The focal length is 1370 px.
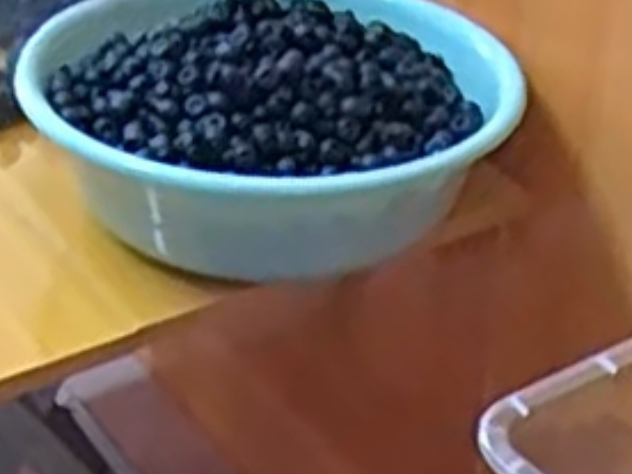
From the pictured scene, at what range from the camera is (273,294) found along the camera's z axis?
4.826ft

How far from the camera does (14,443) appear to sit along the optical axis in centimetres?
103.2

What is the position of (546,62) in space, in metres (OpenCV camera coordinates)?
(0.147, -0.112, 0.878)

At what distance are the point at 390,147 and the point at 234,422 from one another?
774mm

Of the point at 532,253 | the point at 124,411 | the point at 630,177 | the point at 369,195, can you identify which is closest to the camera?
the point at 369,195

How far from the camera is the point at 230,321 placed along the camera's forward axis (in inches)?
58.04

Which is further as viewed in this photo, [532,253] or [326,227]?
[532,253]

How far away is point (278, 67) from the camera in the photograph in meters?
0.799

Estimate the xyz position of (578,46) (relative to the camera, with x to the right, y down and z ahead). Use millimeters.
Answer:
(164, -119, 857)

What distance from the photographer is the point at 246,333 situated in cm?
148.2

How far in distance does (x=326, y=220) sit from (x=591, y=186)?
21.1 cm

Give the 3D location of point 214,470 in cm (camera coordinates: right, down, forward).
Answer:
(-10.3, 23.4, 140.9)

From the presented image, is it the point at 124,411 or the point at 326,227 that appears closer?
the point at 326,227

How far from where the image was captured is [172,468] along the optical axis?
59.83 inches

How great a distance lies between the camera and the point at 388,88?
2.695ft

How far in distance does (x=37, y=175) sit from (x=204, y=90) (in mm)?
184

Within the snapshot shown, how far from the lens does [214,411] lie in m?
1.515

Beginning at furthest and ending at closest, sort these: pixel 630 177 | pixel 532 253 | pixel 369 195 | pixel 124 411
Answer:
pixel 124 411
pixel 532 253
pixel 630 177
pixel 369 195

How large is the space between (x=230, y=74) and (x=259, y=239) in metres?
0.106

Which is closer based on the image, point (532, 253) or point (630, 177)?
point (630, 177)

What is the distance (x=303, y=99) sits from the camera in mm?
781

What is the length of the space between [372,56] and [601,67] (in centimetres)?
14.2

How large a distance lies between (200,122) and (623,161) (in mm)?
263
